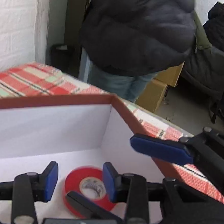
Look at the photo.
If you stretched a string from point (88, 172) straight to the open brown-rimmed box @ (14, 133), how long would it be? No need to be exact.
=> 11 cm
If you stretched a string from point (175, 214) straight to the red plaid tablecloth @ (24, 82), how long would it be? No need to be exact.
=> 43 cm
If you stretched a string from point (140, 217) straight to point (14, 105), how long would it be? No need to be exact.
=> 20 cm
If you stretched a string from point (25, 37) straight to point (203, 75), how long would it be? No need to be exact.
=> 126 cm
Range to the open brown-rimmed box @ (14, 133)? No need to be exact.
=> 22 cm
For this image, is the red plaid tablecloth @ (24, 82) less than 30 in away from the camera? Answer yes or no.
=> yes
